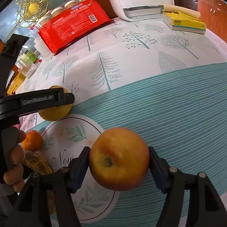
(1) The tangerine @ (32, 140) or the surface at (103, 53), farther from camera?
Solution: The surface at (103, 53)
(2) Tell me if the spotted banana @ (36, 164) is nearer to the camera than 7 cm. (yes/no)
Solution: No
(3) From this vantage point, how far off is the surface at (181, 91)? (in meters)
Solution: About 0.144 m
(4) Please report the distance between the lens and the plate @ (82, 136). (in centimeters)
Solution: About 16.5 cm
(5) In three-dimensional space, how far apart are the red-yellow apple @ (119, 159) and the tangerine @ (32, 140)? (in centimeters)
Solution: About 18.7 cm
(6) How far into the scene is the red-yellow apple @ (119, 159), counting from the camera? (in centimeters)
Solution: About 8.1 cm
